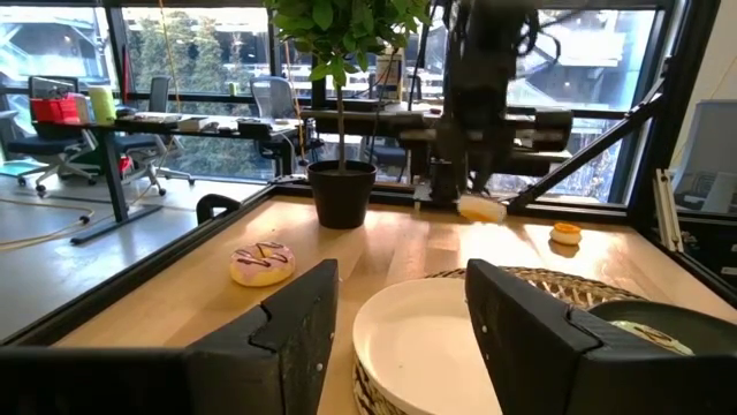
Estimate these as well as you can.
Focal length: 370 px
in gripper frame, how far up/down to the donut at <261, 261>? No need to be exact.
Go 6 inches down.
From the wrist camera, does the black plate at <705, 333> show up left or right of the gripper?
Hmm, right.
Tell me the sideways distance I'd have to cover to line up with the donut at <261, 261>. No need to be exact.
From here, 6 inches to the left.
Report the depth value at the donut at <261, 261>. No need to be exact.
Looks like 17 inches.
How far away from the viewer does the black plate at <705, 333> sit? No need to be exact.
13 inches from the camera.
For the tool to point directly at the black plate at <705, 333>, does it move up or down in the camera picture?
Down.
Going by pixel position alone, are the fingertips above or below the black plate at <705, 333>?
In the picture, the fingertips are above the black plate at <705, 333>.
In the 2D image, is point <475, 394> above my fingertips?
No.
